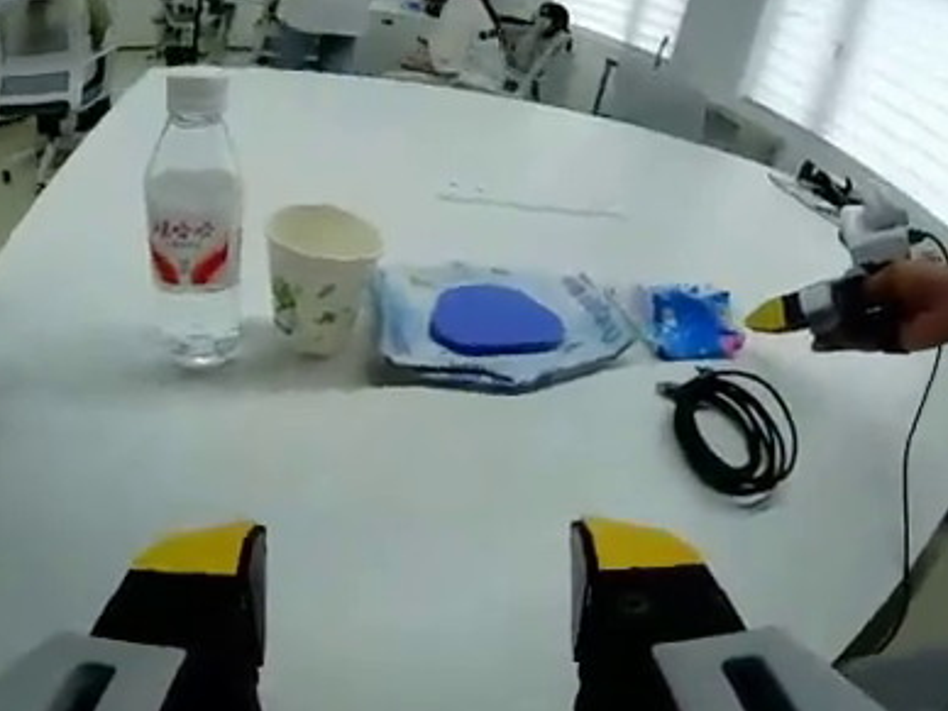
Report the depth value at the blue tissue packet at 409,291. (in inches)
Along the camera's viewing axis, the blue tissue packet at 409,291 is 15.4 inches out.
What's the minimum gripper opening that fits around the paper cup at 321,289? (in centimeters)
The paper cup at 321,289 is approximately 5.7 centimeters in width.
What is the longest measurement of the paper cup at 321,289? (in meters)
Along its longest axis, the paper cup at 321,289 measures 0.096 meters.
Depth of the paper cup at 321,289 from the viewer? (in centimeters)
Relative to the camera, the paper cup at 321,289 sits at a depth of 29.6 centimeters.
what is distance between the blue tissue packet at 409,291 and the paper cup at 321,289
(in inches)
Between the blue tissue packet at 409,291 and the paper cup at 321,289, the distance is 4.3 inches.
